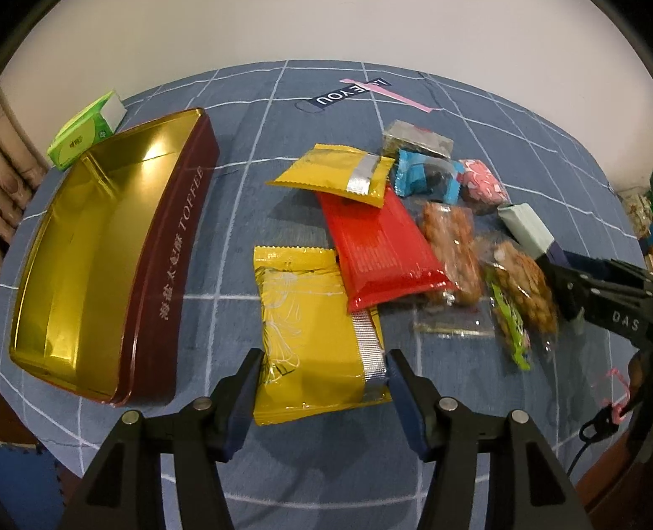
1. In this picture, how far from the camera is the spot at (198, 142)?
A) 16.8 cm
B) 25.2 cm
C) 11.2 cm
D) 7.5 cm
A
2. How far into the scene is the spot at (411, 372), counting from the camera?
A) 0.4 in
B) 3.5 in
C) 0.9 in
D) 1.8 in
B
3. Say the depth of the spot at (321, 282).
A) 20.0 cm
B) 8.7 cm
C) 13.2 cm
C
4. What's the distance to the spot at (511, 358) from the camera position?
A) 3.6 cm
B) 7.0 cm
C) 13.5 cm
C
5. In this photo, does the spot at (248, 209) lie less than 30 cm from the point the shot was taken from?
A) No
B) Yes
B
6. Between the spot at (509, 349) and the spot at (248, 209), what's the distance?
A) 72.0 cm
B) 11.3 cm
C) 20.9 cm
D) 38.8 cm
C
